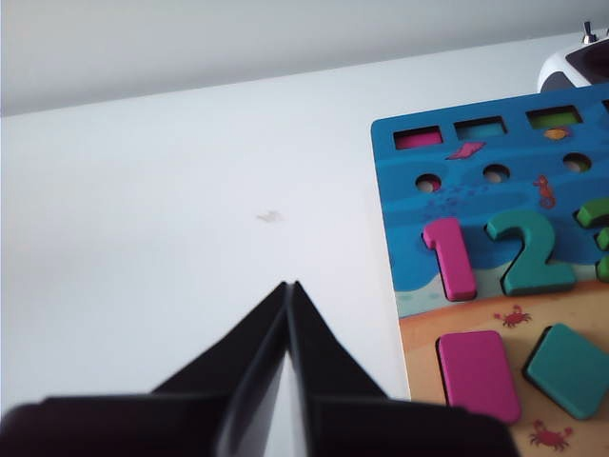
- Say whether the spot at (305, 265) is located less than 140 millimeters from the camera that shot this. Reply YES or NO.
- NO.
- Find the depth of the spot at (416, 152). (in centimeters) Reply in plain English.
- In camera coordinates, the spot at (416, 152) has a depth of 23.5 centimeters.
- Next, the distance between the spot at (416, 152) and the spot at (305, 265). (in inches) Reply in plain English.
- The estimated distance from the spot at (305, 265) to the spot at (416, 152) is 3.6 inches.
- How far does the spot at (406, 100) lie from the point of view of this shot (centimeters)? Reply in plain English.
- The spot at (406, 100) is at a depth of 41.1 centimeters.
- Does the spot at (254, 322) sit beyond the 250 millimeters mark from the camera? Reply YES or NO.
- NO.
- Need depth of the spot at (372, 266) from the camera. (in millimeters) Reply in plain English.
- From the lens, the spot at (372, 266) is about 252 millimeters away.
